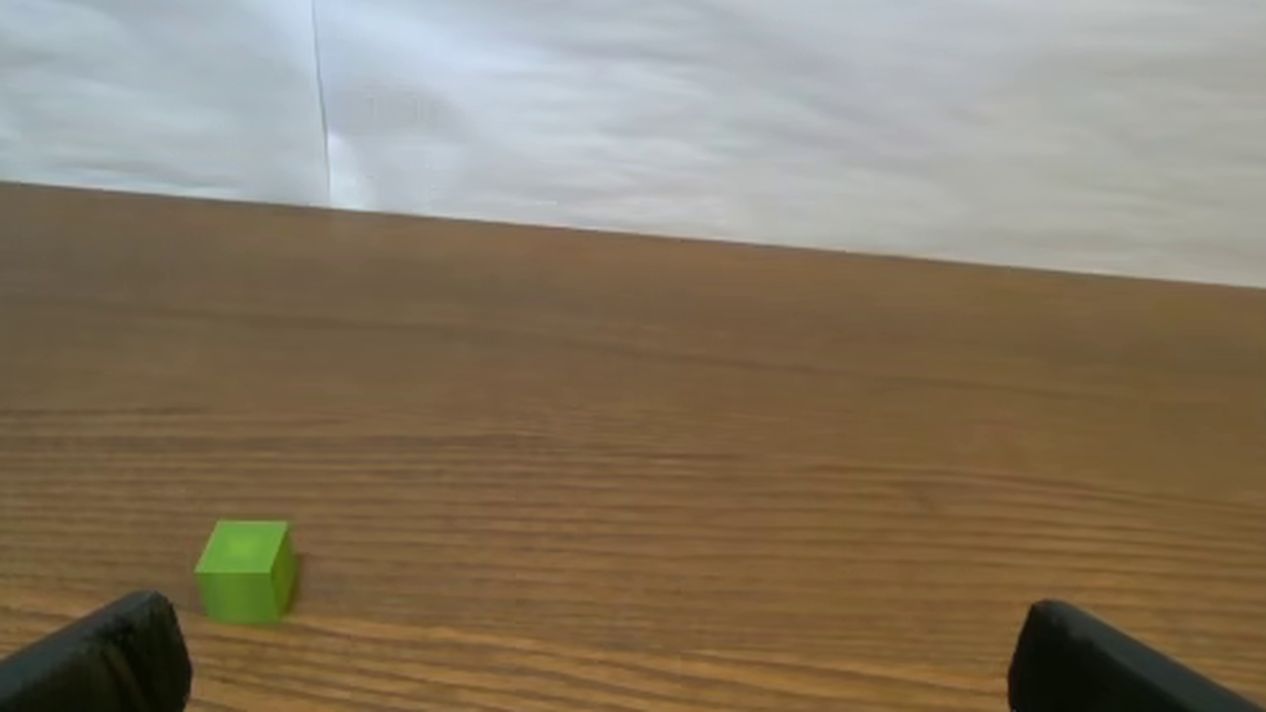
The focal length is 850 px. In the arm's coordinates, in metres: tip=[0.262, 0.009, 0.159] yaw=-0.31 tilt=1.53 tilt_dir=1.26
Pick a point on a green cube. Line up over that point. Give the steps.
Green cube: at (248, 568)
Spot straight below the gripper: below the picture
Error right in the picture ≈ -0.117 m
Error up in the picture ≈ 0.153 m
Picture right, in the arm's axes = (cos(yaw), sin(yaw)) = (cos(-0.31), sin(-0.31)) = (0.952, -0.305)
Picture up, in the arm's axes = (-sin(yaw), cos(yaw)) = (0.305, 0.952)
Move = error right * picture right + error up * picture up = -0.117 * (0.952, -0.305) + 0.153 * (0.305, 0.952) = (-0.065, 0.181) m
Target = tip + move = (0.262, 0.009) + (-0.065, 0.181) = (0.197, 0.190) m
Distance to move = sqrt((-0.065)^2 + 0.181^2) = 0.192 m
Lined up before moving (within 0.02 m)? 0.192 >= 0.02, so no
